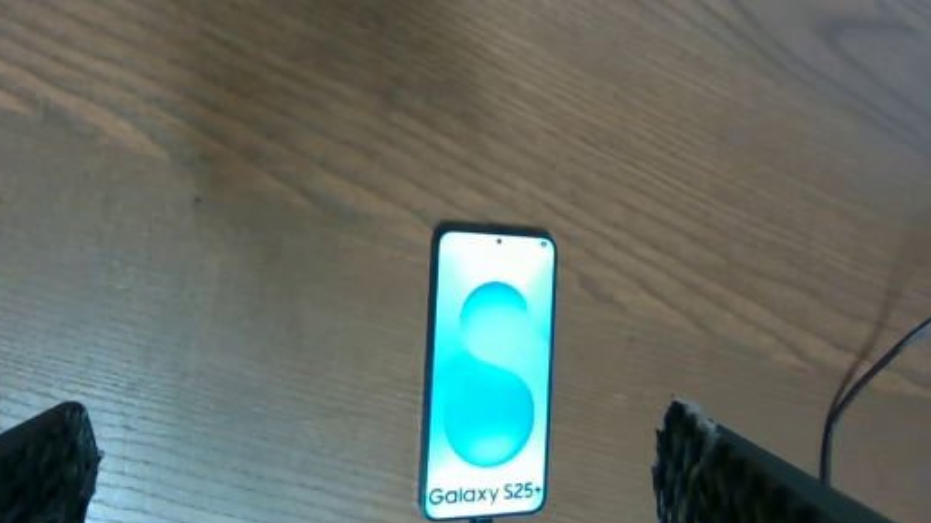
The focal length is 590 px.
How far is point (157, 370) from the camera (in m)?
0.277
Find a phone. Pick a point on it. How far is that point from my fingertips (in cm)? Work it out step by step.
Where the fingertips would meet: at (381, 446), depth ≈ 9.5 cm
Phone: at (493, 258), depth ≈ 32.4 cm
Forward = object depth − fingertip depth = 32.4 − 9.5 = 22.9 cm
Right of the fingertips ≈ 5.9 cm
Down from the fingertips ≈ -2.3 cm
Total distance = √(forward² + right² + down²) = √(22.9² + 5.9² + (-2.3)²) = 23.8 cm
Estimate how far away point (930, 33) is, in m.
0.462
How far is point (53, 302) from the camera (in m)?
0.265
